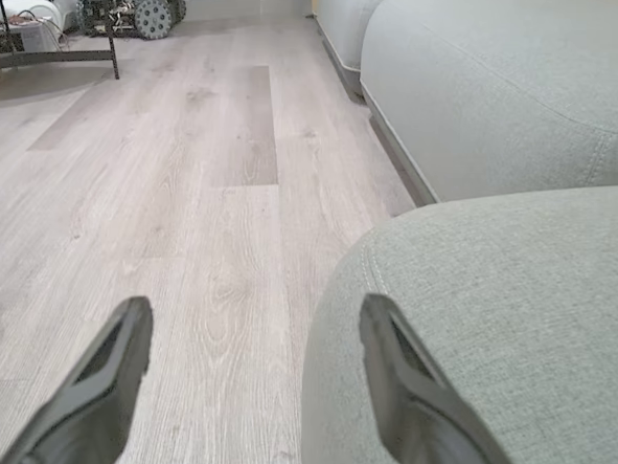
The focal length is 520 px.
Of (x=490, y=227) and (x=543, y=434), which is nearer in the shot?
(x=543, y=434)

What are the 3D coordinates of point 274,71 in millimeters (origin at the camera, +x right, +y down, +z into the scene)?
(-145, -666, 2176)

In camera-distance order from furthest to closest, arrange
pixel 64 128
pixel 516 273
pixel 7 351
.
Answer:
1. pixel 64 128
2. pixel 7 351
3. pixel 516 273

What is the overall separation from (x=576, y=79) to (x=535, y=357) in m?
0.522

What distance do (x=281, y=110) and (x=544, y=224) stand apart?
1.428 metres

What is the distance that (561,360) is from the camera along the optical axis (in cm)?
25.8

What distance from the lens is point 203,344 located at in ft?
2.548

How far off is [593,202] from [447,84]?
21.32 inches

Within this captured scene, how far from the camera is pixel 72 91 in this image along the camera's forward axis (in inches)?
79.02

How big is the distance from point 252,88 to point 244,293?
4.139ft

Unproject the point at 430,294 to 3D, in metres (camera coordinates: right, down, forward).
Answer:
(0.071, 0.038, 0.321)

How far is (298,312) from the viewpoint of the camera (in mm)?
840

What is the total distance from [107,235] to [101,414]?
1.030 metres

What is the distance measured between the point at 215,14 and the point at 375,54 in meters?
2.426

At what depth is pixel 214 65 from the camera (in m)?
2.320

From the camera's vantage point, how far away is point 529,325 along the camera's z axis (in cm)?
28.2

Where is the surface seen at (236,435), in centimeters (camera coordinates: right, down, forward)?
(-8.9, 25.0, 63.9)

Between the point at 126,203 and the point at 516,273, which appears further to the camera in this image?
the point at 126,203

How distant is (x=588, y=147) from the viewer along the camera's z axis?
56.6 centimetres

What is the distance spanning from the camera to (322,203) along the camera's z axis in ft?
3.782

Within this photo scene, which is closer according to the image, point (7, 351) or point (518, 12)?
point (7, 351)

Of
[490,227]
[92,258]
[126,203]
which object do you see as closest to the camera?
[490,227]

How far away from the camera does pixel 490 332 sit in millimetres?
282
